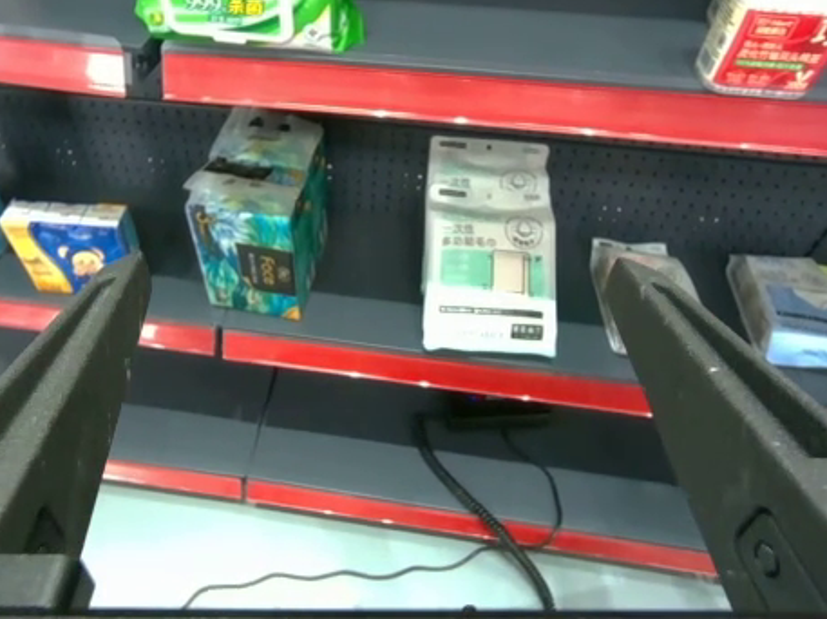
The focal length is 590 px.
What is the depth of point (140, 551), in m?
1.09
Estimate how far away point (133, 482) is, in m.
1.12
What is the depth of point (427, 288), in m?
0.78
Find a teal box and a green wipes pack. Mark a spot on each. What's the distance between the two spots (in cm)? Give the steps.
Teal box: at (256, 219), depth ≈ 68.8 cm
Green wipes pack: at (272, 6), depth ≈ 47.5 cm
Offset in the image plane ≈ 15.0 cm
Depth offset = 68.8 − 47.5 = 21.3 cm
Straight-line distance = √(offset in the image plane² + depth offset²) = √(15.0² + 21.3²) = 26.1 cm
